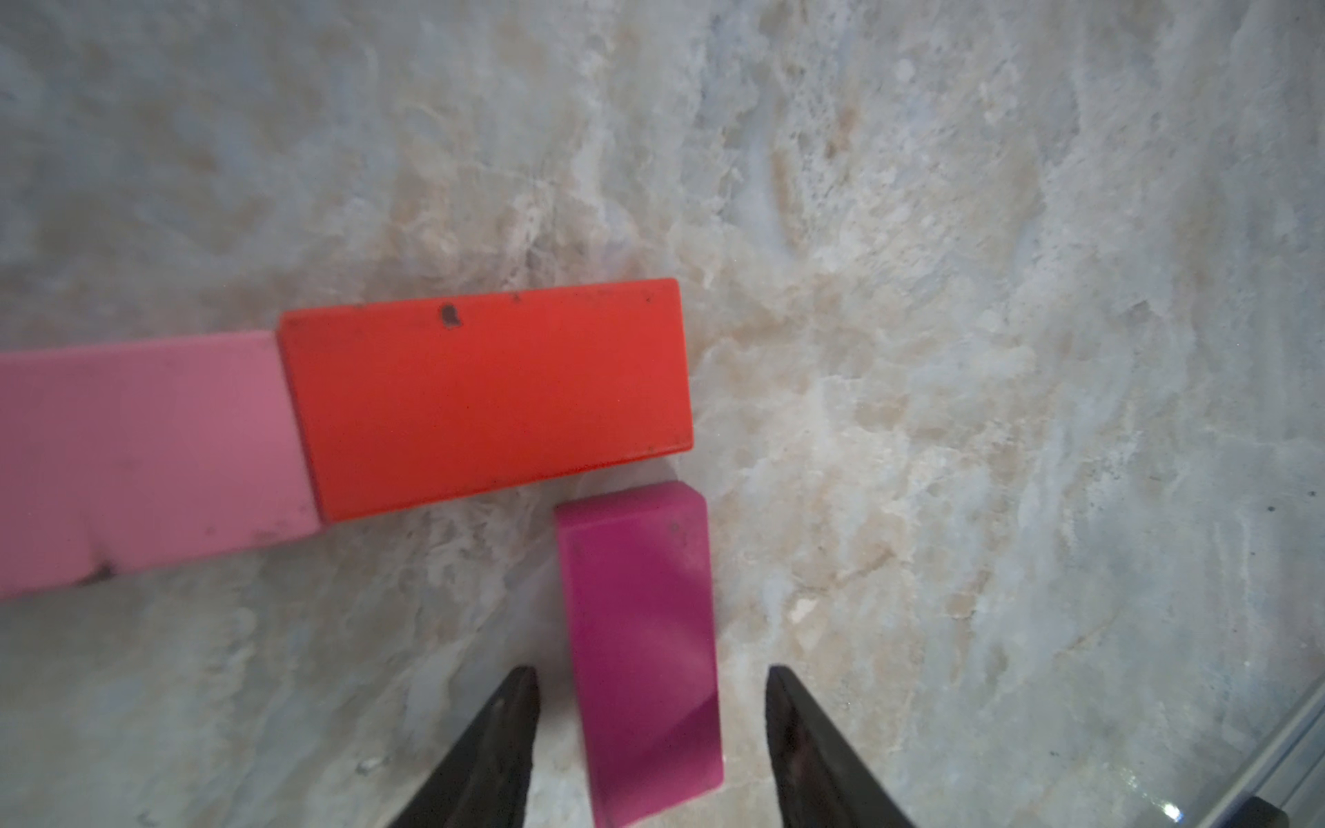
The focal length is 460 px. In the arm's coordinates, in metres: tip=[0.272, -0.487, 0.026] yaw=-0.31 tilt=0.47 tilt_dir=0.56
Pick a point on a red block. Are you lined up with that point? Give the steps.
Red block: pixel (488, 393)
Where the gripper would land: (653, 684)
Gap right in the picture ≈ -0.030 m
Gap up in the picture ≈ 0.057 m
Picture right, in the arm's axes = (cos(yaw), sin(yaw)) = (cos(-0.31), sin(-0.31)) = (0.952, -0.305)
Picture up, in the arm's axes = (-sin(yaw), cos(yaw)) = (0.305, 0.952)
Move = gap right × picture right + gap up × picture up = -0.030 × (0.952, -0.305) + 0.057 × (0.305, 0.952) = (-0.011, 0.063) m
Target = tip + move = (0.272, -0.487) + (-0.011, 0.063) = (0.261, -0.424) m
Distance to move = √((-0.011)² + 0.063²) = 0.064 m
Lined up (within 0.02 m)? 0.064 ≥ 0.02, so no
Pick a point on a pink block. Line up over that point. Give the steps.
Pink block: pixel (144, 459)
Where the gripper would land: (653, 684)
Gap right in the picture ≈ -0.075 m
Gap up in the picture ≈ 0.048 m
Picture right, in the arm's axes = (cos(yaw), sin(yaw)) = (cos(-0.31), sin(-0.31)) = (0.952, -0.305)
Picture up, in the arm's axes = (-sin(yaw), cos(yaw)) = (0.305, 0.952)
Move = gap right × picture right + gap up × picture up = -0.075 × (0.952, -0.305) + 0.048 × (0.305, 0.952) = (-0.057, 0.069) m
Target = tip + move = (0.272, -0.487) + (-0.057, 0.069) = (0.215, -0.418) m
Distance to move = √((-0.057)² + 0.069²) = 0.089 m
Lined up before the move (within 0.02 m)? 0.089 ≥ 0.02, so no
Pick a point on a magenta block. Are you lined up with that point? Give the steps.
Magenta block: pixel (635, 573)
Where the gripper would land: (653, 684)
Gap right in the picture ≈ -0.004 m
Gap up in the picture ≈ 0.024 m
Picture right, in the arm's axes = (cos(yaw), sin(yaw)) = (cos(-0.31), sin(-0.31)) = (0.952, -0.305)
Picture up, in the arm's axes = (-sin(yaw), cos(yaw)) = (0.305, 0.952)
Move = gap right × picture right + gap up × picture up = -0.004 × (0.952, -0.305) + 0.024 × (0.305, 0.952) = (0.004, 0.024) m
Target = tip + move = (0.272, -0.487) + (0.004, 0.024) = (0.276, -0.463) m
Distance to move = √(0.004² + 0.024²) = 0.024 m
Lined up (within 0.02 m)? 0.024 ≥ 0.02, so no
